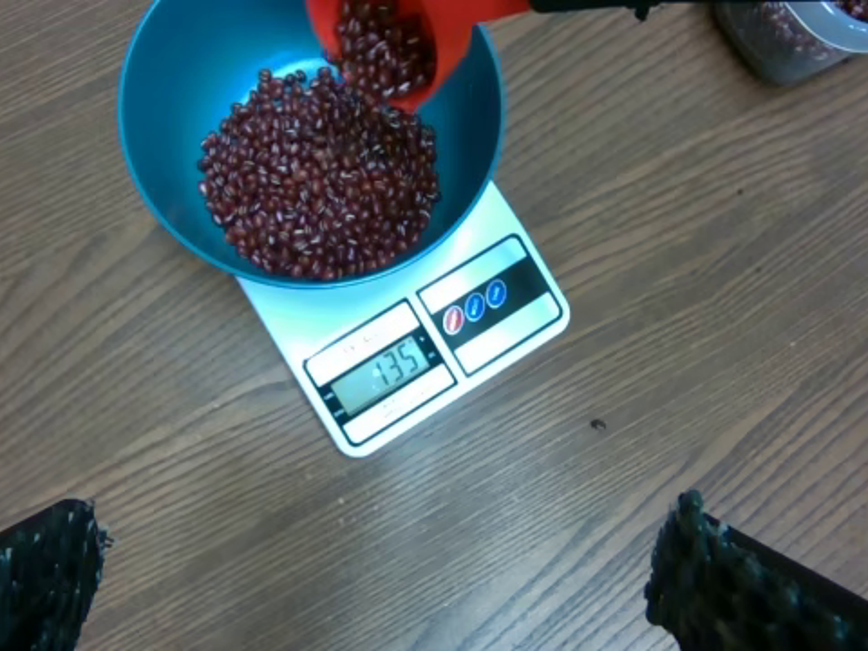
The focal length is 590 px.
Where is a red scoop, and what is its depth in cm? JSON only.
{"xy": [454, 26], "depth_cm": 19.0}
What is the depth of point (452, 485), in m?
0.332
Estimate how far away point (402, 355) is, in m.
0.322
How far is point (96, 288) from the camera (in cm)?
33.8
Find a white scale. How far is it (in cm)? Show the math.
Position in the image: (391, 342)
Edge pixels: (295, 373), (527, 236)
Size in pixels = √((527 − 295)² + (373 − 236)²) = 269 px
Physical size ≈ 15.0 cm
Depth = focal length × physical size / size in pixels = 590 × 15.0 / 269 = 32.9 cm
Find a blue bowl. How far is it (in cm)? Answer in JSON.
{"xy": [201, 46], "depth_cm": 28.7}
